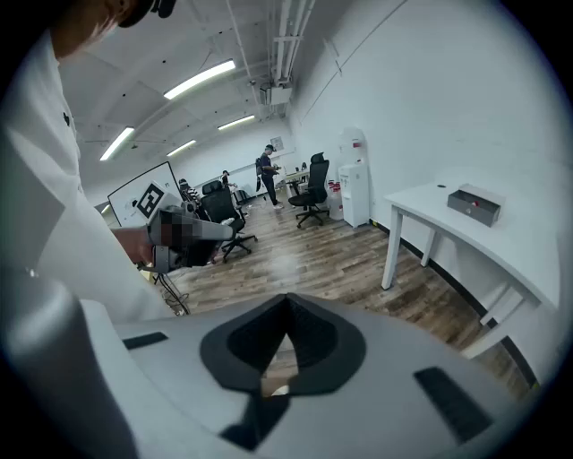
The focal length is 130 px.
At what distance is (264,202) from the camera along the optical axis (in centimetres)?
417.8

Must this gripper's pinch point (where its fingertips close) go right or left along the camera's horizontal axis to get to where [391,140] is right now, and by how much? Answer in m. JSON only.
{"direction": "right", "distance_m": 0.920}

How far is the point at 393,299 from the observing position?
2.425 ft

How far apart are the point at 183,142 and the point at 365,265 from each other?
579.5 centimetres

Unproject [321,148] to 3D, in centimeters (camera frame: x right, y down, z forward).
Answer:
(66.5, -156.6, 239.5)

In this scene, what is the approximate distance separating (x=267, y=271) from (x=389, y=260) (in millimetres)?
1119

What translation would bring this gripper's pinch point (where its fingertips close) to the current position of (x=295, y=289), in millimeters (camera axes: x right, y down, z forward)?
(75, 467, 991)

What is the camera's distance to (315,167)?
2.000 metres

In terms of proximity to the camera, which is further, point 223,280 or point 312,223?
point 312,223

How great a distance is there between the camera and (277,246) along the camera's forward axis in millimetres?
1774

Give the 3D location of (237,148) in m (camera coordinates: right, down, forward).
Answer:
(-1.751, -2.785, 4.176)

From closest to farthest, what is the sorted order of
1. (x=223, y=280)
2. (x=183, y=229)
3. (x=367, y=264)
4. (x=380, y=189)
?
(x=183, y=229)
(x=367, y=264)
(x=380, y=189)
(x=223, y=280)

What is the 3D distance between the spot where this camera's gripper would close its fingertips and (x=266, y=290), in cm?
118.9

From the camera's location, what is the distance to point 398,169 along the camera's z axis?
0.951m

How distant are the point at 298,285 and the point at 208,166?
5.130 meters

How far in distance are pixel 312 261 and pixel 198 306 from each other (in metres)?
1.290

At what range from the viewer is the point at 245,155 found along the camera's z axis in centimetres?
430.9

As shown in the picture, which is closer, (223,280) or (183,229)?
(183,229)

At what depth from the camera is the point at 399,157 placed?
0.890m

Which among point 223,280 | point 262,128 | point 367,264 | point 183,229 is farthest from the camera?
point 262,128

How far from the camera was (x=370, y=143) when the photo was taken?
117.7cm

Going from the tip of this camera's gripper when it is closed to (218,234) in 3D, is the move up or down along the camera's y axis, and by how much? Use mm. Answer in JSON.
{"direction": "up", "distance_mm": 44}

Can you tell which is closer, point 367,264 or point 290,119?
point 367,264

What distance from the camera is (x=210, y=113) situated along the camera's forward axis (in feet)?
8.831

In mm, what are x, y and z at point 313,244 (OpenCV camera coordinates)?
(309, 192, 1593)

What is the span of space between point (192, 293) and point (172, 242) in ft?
5.525

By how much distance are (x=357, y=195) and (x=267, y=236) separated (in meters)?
1.401
